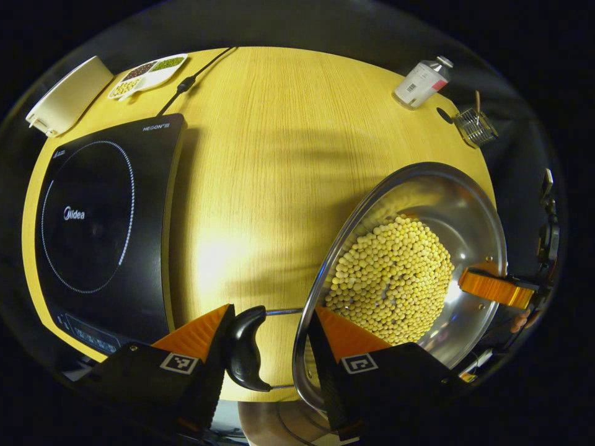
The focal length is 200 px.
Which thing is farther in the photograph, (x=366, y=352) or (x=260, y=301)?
(x=260, y=301)

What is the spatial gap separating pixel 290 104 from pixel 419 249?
267 mm

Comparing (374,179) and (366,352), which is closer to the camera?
(366,352)

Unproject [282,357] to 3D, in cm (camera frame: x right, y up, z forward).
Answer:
(-1.1, -18.3, 18.8)

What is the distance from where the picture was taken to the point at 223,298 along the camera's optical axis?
18.5cm

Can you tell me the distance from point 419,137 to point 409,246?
0.802 feet

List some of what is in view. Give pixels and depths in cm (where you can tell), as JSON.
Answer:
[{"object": "white box", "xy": [69, 96]}, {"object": "white bottle", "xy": [421, 82]}, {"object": "steel pot", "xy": [457, 204]}, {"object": "black induction cooktop", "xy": [88, 217]}, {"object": "small wire basket", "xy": [474, 126]}, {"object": "wooden table", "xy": [271, 155], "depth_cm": 21.9}]

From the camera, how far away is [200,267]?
186 mm

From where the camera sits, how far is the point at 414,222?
7.34 inches

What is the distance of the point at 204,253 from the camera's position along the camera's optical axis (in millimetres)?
189

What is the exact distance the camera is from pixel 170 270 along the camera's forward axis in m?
0.179

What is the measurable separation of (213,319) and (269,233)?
0.119 metres

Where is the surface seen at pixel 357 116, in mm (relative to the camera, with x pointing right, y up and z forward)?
(97, 182, 253)

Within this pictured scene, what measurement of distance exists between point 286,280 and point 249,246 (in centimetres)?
5.6

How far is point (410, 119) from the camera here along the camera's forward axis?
0.920 feet

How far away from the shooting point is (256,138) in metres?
0.219

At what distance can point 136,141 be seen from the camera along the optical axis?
14.1 cm

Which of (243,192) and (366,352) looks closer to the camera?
(366,352)
